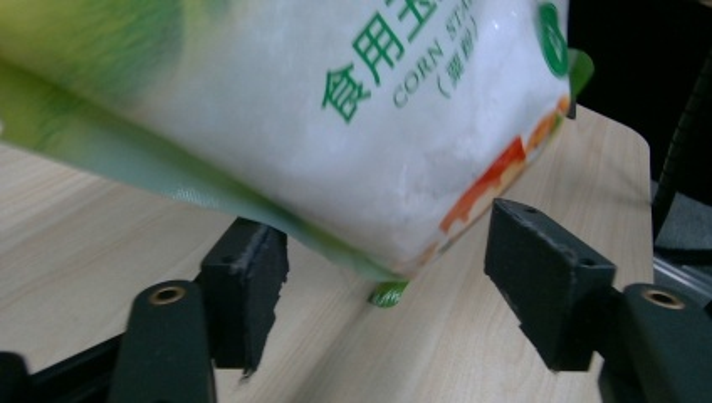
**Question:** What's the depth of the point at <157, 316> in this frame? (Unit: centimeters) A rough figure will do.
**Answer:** 6 centimeters.

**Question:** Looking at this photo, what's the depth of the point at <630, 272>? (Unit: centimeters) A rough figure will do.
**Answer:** 23 centimeters.

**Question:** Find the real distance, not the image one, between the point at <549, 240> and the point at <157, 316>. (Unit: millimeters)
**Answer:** 78 millimeters.

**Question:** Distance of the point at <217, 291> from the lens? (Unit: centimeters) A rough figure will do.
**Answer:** 7 centimeters.

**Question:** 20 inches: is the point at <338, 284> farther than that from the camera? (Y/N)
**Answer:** N.

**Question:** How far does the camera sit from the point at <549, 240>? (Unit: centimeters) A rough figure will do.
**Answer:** 8 centimeters.

